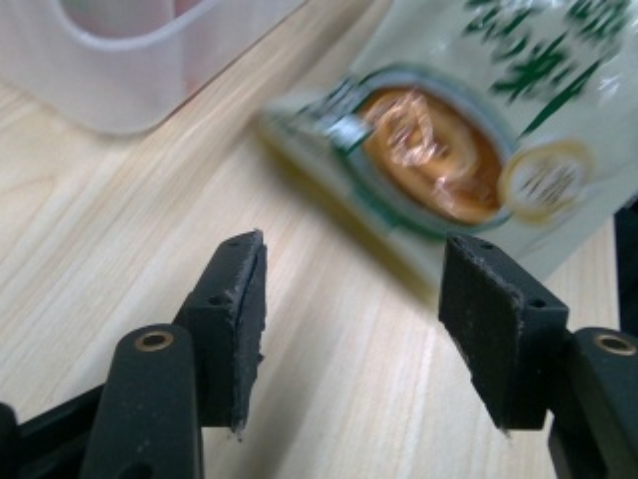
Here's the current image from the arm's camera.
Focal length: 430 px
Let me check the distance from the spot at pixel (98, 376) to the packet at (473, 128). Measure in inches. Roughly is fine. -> Approx. 6 inches
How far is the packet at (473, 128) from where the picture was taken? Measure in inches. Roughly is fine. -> Approx. 6 inches
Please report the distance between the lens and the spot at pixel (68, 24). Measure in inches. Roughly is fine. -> Approx. 5 inches
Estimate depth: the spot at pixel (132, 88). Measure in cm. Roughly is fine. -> Approx. 15 centimeters
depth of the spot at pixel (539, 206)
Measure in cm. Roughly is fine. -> Approx. 15 centimeters
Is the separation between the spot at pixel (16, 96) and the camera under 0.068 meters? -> No
